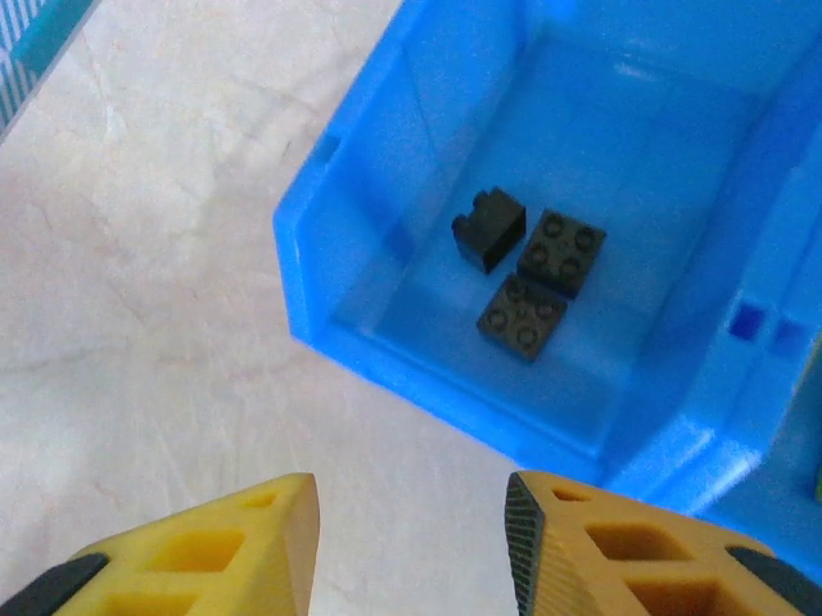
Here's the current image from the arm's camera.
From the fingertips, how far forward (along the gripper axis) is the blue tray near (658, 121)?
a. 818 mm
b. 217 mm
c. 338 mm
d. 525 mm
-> b.
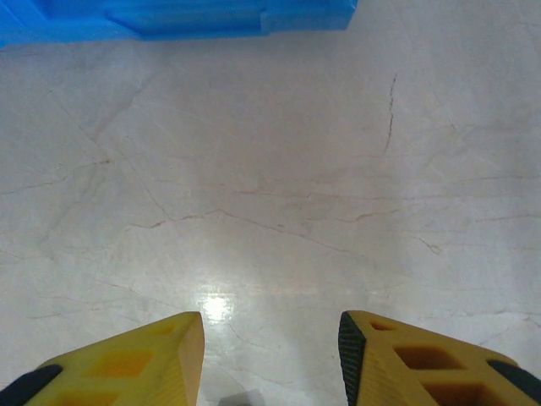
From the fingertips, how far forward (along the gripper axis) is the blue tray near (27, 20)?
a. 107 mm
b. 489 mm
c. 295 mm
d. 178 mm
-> a.
